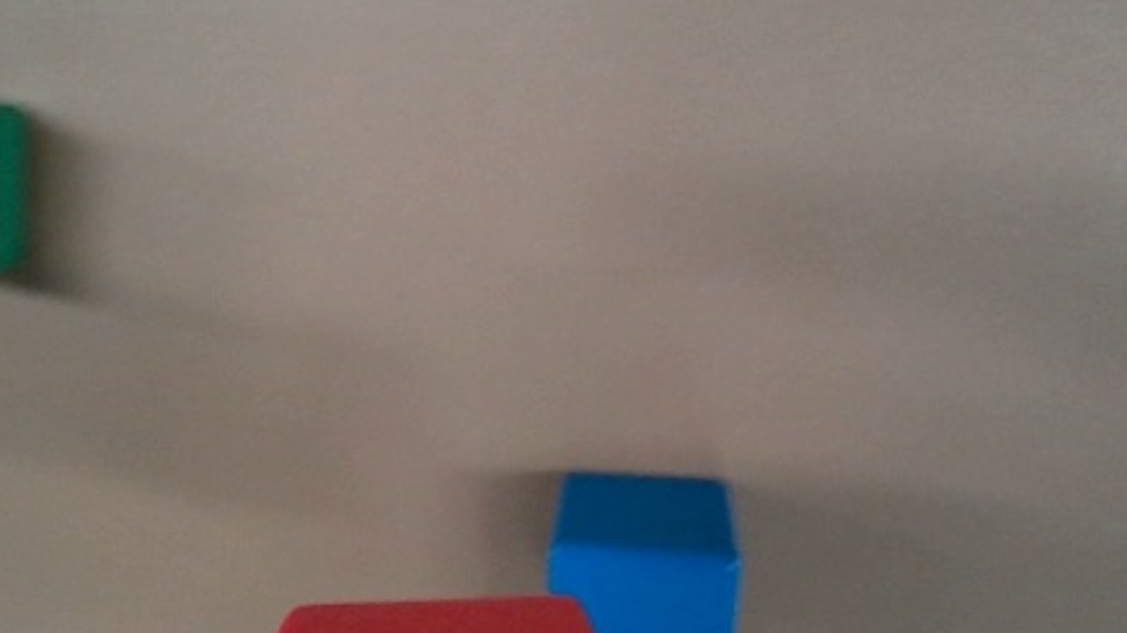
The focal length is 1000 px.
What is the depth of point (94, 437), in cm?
32.1
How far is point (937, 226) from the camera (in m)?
0.267
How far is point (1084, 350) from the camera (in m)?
0.273
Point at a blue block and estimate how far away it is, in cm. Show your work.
Pixel: (644, 549)
Endpoints: (550, 586), (738, 596)
Apparent size = sqrt((738 - 550)**2 + (596 - 586)**2) = 188 px
Real size ~ 4.9 cm
Distance = focal length * real size / apparent size = 1000 * 4.9 / 188 = 26.1 cm
